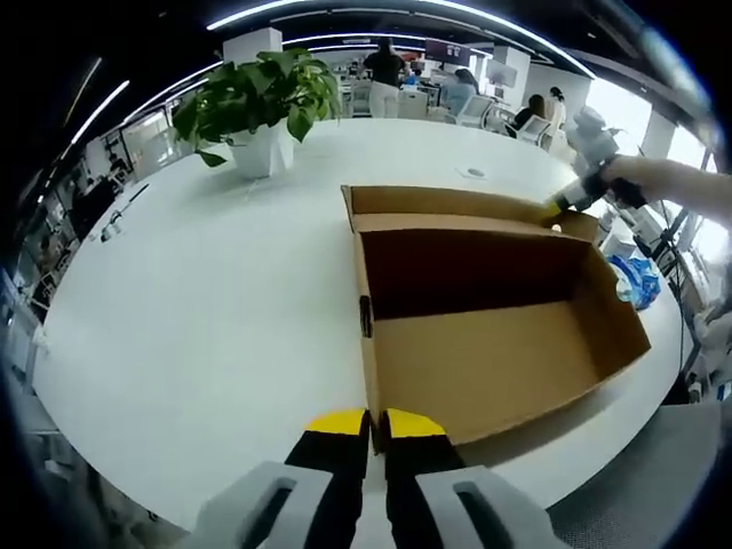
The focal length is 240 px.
Point (502, 405) and point (499, 109): which of them is farther from the lens? Return JSON.

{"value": "point (499, 109)"}

How far into the scene is point (530, 432), counting from the camera? Answer in millimeters. Return JSON.

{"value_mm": 170}

whats closer to the camera point (577, 351) or point (225, 443)
Return JSON.

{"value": "point (225, 443)"}

